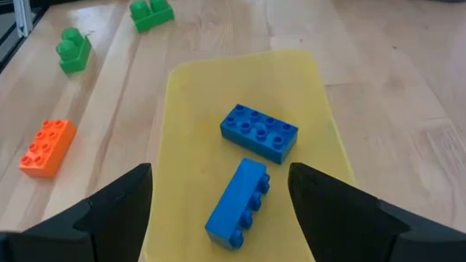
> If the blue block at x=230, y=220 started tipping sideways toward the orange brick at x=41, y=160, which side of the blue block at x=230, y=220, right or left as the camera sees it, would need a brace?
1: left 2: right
1: left
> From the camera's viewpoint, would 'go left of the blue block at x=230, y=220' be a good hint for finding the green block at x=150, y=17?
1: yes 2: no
1: yes
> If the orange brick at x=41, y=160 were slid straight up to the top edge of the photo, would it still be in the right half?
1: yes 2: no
2: no
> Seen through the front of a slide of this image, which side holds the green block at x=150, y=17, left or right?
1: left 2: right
1: left
